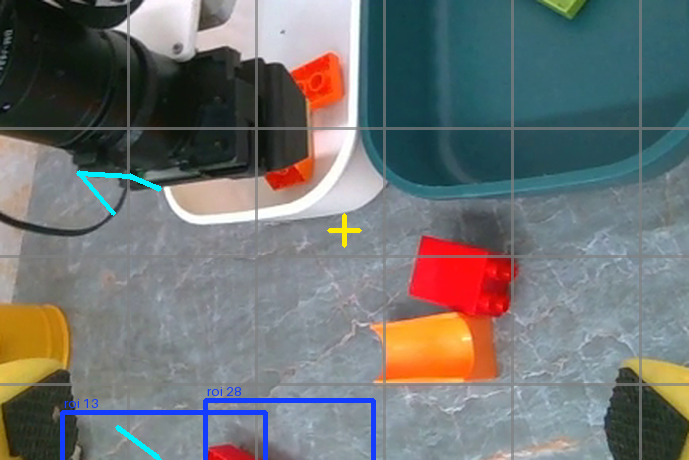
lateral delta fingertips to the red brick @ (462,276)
60 mm to the right.
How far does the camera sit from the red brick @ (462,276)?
About 302 mm.
